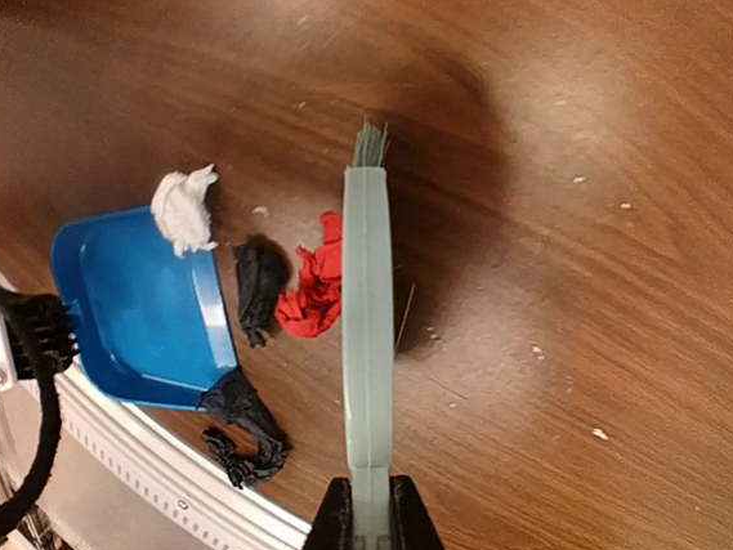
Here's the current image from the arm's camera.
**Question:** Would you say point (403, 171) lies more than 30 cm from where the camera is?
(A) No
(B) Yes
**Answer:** A

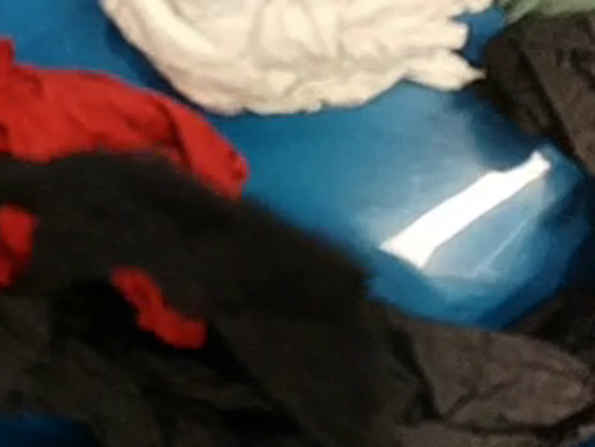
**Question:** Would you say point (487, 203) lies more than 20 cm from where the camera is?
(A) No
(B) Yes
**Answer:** A

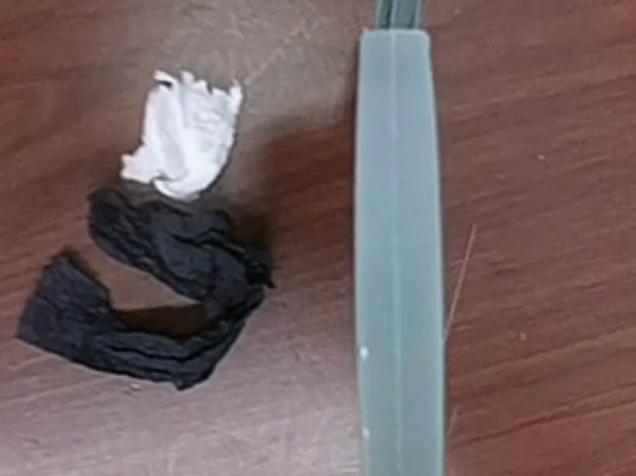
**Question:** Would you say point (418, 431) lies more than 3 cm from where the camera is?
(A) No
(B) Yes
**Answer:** B

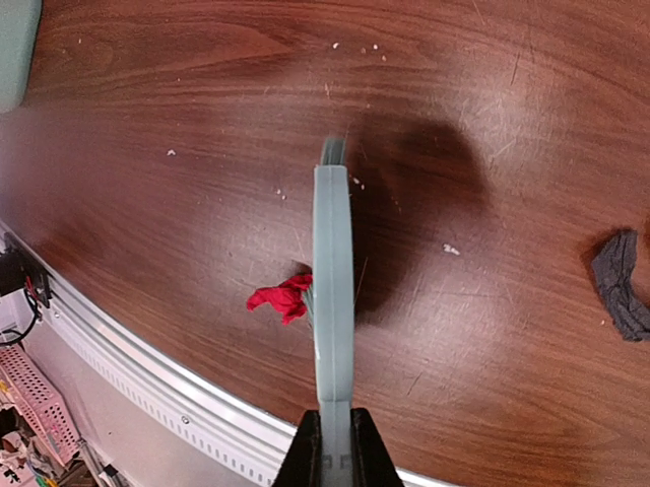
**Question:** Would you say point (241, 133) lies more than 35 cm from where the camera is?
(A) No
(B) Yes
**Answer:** A

